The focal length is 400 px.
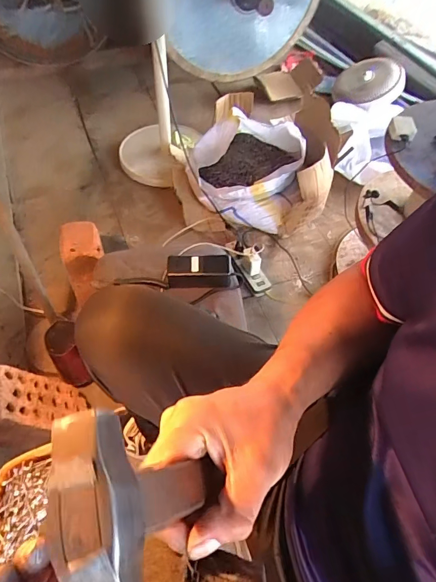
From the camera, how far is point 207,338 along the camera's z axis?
0.48m

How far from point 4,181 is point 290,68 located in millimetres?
1215

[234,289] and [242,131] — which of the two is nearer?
[234,289]

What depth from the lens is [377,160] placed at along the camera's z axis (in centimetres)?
138.8

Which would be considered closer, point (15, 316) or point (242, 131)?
point (15, 316)

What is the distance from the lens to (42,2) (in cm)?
130.2

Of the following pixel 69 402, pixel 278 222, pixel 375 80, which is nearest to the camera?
pixel 69 402

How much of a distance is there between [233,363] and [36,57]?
5.385ft

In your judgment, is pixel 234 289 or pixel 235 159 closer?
pixel 234 289

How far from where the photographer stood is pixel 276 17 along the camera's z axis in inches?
55.43

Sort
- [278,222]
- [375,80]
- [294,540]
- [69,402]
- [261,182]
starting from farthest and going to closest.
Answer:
[375,80] > [278,222] > [261,182] > [69,402] > [294,540]

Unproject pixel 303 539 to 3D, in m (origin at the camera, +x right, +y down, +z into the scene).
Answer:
(0.085, 0.247, 0.395)

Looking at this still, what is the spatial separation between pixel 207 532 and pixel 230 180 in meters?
1.15

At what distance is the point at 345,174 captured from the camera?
1.33 meters

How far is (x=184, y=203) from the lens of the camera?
4.029 feet

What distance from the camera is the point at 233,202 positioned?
117.4cm

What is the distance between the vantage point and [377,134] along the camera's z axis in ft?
4.50

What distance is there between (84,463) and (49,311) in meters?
0.78

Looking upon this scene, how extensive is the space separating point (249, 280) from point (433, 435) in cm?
84.7

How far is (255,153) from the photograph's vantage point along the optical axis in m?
1.28

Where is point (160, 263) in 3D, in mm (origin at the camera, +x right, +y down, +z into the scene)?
(-131, -61, 900)

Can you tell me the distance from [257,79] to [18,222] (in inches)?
40.47

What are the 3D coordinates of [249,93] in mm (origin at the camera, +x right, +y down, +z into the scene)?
(116, -736, 1486)
